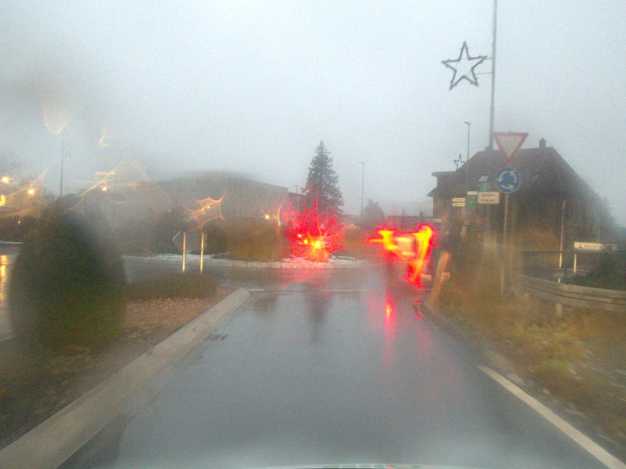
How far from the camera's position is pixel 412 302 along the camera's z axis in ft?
68.3

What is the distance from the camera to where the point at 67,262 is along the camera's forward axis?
6875mm

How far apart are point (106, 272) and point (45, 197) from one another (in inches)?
40.9

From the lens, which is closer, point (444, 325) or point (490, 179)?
point (444, 325)

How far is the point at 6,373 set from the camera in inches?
202

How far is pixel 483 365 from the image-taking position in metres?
7.50

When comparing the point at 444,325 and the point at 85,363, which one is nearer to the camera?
the point at 85,363

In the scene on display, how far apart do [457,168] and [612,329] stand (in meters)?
7.12

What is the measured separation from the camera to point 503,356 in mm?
7998

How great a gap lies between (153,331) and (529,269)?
381 inches

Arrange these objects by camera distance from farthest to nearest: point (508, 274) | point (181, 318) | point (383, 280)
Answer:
point (383, 280) → point (508, 274) → point (181, 318)

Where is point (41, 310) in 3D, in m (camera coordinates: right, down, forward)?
(-2.90, 0.78, 6.89)

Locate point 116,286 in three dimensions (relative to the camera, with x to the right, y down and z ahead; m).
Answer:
(-2.19, 0.55, 7.17)

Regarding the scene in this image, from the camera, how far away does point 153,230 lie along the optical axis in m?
25.7

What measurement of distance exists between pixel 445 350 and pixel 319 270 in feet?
52.6

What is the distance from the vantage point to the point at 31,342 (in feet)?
23.0

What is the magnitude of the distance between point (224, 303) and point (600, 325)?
21.5 feet

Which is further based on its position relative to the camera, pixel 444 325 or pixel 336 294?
pixel 336 294

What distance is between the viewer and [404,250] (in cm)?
2111

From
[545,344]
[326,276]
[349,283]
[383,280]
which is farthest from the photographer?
[349,283]

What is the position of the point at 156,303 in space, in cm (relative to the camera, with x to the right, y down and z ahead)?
(-276, 116, 1127)

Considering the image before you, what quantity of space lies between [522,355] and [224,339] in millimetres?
4033

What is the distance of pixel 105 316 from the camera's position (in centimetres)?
706
